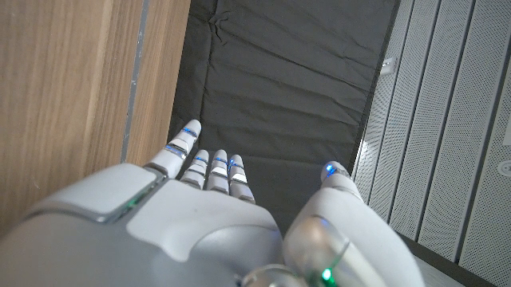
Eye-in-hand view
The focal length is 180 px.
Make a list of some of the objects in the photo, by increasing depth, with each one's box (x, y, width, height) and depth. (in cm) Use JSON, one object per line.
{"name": "brown wooden panel", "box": [127, 0, 63, 164], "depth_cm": 34.2}
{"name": "black fabric curtain", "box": [169, 0, 229, 234], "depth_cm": 70.7}
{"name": "perforated metal panel", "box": [390, 0, 82, 240], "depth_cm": 116.4}
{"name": "perforated metal panel", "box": [369, 0, 69, 221], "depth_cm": 132.3}
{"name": "perforated metal panel", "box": [355, 0, 59, 202], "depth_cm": 151.6}

